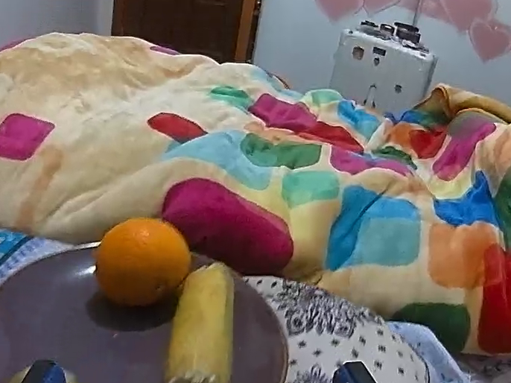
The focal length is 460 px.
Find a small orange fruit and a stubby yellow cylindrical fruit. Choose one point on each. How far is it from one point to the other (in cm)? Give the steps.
Small orange fruit: pixel (141, 261), depth ≈ 29.6 cm
Stubby yellow cylindrical fruit: pixel (199, 349), depth ≈ 24.5 cm
Difference across the image ≈ 5.9 cm
Depth difference = 29.6 - 24.5 = 5.1 cm
Distance = √(difference across the image² + depth difference²) = √(5.9² + 5.1²) = 7.8 cm
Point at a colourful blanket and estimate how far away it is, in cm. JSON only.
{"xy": [442, 217], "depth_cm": 57.0}
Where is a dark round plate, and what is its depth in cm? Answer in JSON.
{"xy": [50, 312], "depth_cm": 30.3}
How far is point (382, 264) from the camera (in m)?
0.515
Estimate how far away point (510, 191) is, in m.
0.578
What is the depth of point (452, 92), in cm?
90.3
